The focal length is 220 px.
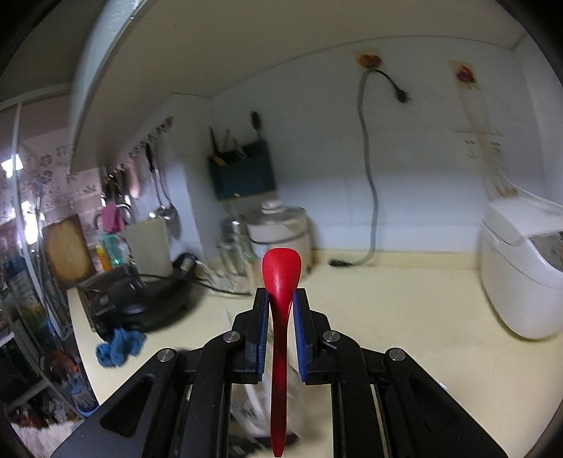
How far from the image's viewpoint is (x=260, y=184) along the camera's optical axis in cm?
64.7

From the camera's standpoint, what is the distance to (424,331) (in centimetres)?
31.2

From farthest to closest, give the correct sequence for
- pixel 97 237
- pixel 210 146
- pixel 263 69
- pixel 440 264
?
pixel 97 237
pixel 210 146
pixel 263 69
pixel 440 264

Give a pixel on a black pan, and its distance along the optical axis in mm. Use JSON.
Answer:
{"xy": [147, 303], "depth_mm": 438}

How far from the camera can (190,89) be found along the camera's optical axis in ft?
1.910

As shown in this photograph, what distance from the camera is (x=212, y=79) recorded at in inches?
22.14

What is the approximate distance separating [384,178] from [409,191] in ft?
0.250

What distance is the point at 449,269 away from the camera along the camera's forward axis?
46.8 cm

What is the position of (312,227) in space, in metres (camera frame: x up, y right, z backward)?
(0.040, 0.111, -0.684)

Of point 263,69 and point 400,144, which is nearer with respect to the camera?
point 400,144

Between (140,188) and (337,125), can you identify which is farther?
(140,188)

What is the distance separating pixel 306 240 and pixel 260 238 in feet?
0.428

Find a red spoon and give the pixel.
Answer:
(282, 267)

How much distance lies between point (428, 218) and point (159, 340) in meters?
0.755

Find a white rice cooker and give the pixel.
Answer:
(520, 267)

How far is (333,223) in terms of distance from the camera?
64.2 centimetres

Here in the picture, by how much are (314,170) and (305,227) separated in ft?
0.570

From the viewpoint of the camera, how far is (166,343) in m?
0.408

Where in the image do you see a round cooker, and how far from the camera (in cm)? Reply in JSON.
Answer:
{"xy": [282, 229], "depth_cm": 54.9}

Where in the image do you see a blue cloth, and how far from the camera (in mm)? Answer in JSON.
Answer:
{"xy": [119, 345], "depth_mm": 350}

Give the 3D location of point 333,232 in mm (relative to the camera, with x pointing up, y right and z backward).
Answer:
(24, 169, -652)

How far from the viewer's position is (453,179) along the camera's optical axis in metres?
0.412
